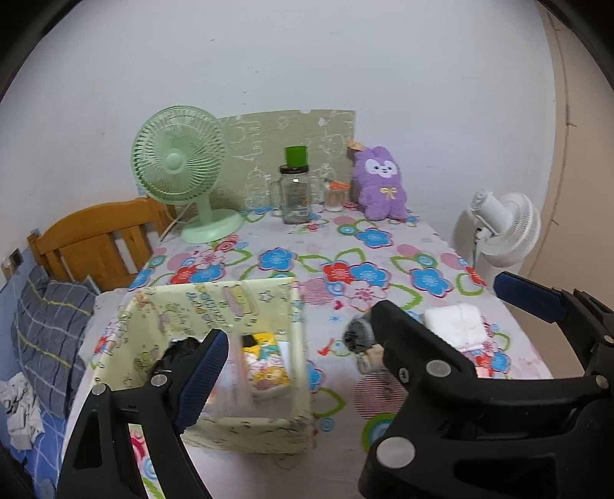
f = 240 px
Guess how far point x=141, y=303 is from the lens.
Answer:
Point x=141, y=303 sits about 8.9 inches away.
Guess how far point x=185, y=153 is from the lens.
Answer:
Point x=185, y=153 sits about 14.6 inches away.
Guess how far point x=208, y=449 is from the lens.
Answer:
Point x=208, y=449 sits about 6.7 inches away.
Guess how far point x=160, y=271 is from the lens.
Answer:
Point x=160, y=271 sits about 17.2 inches away.
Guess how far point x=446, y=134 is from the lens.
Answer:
Point x=446, y=134 sits about 23.4 inches away.
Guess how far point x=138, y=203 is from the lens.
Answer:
Point x=138, y=203 sits about 22.7 inches away.
